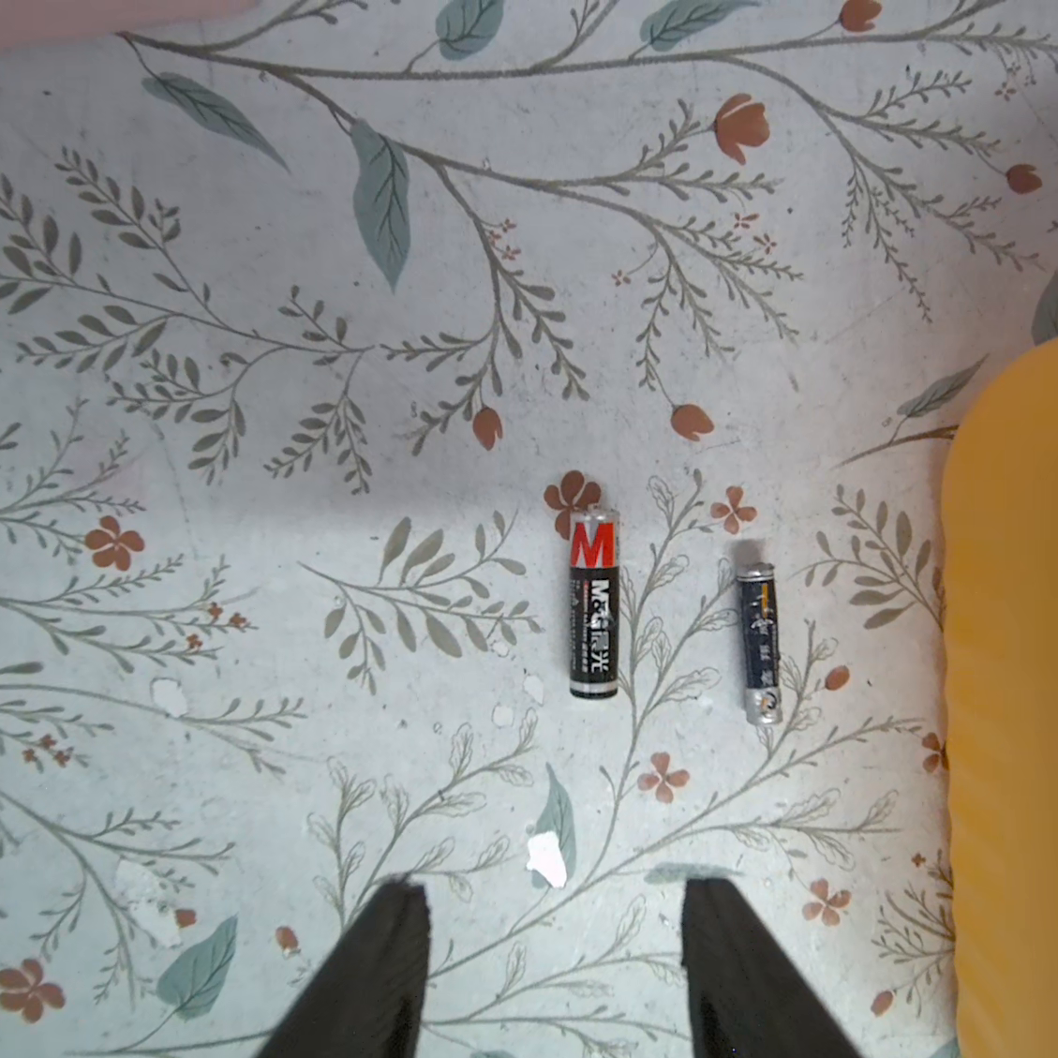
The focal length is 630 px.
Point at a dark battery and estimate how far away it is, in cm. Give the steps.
Pixel: (592, 525)
Edges: (594, 507), (594, 698)
Size in the image = 698 - 507 = 191 px
True size ≈ 4.9 cm
Depth = focal length · true size / size in the image = 630 · 4.9 / 191 = 16.2 cm
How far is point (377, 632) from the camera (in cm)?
18.0
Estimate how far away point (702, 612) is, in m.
0.184
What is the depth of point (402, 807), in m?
0.184
